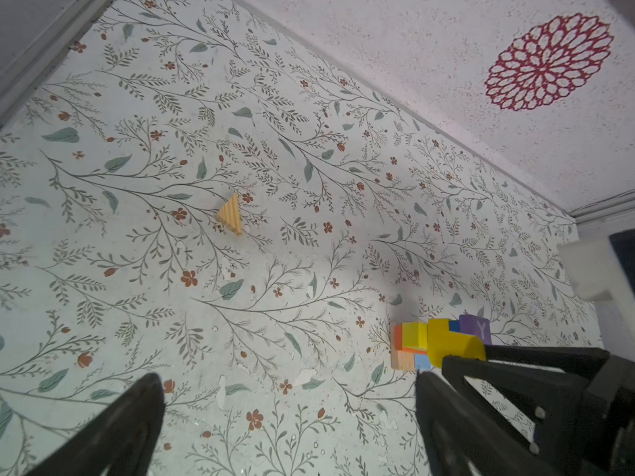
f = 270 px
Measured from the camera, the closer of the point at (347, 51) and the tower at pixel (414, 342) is the tower at pixel (414, 342).
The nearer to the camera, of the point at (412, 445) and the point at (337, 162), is the point at (412, 445).
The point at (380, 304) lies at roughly 41.6cm from the camera.
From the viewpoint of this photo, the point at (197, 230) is 32.0cm away.
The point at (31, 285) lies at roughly 23.2cm from the camera.
